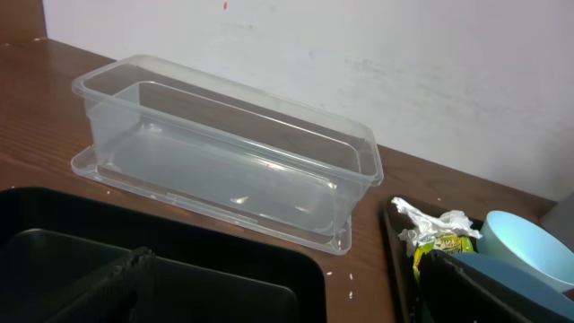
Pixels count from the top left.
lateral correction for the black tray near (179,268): left
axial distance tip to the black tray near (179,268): 11.9 centimeters
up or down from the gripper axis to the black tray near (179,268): down
